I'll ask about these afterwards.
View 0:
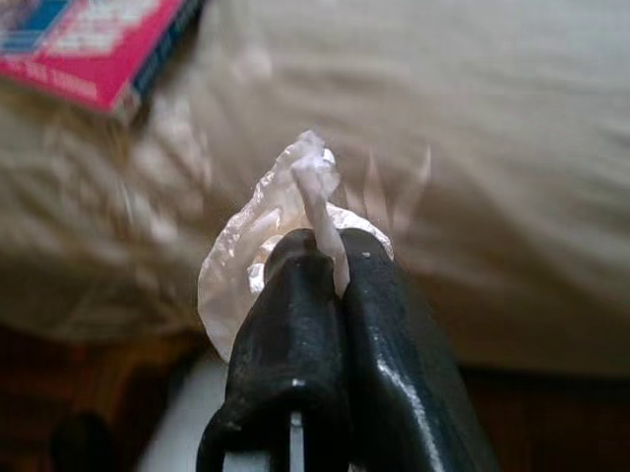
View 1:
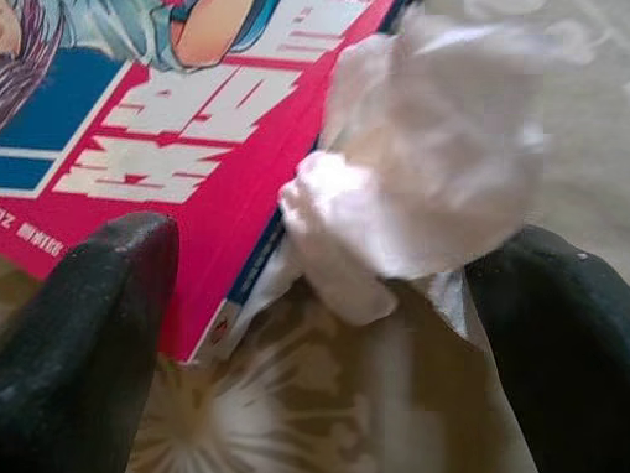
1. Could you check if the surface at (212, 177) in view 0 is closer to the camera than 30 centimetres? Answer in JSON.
{"result": true}
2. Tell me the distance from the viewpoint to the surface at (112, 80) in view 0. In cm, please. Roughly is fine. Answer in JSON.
{"result_cm": 20}
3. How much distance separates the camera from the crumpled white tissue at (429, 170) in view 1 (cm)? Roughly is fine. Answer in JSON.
{"result_cm": 8}
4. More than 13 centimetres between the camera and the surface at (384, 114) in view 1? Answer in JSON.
{"result": false}
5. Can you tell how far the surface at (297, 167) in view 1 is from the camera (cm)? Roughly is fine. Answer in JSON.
{"result_cm": 11}
